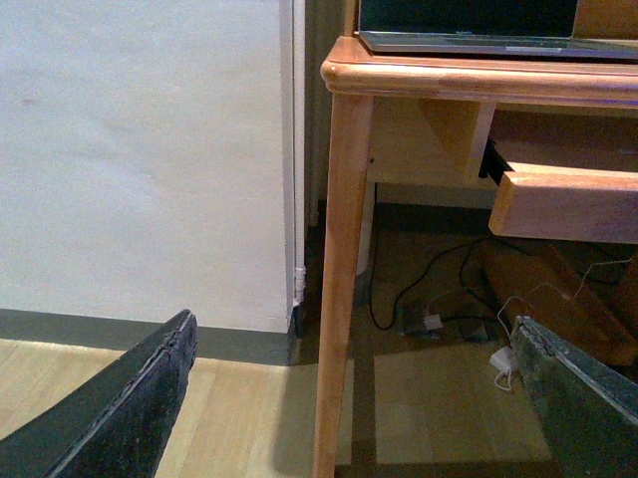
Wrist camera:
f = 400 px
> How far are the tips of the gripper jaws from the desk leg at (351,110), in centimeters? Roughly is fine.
Around 30cm, I'd say.
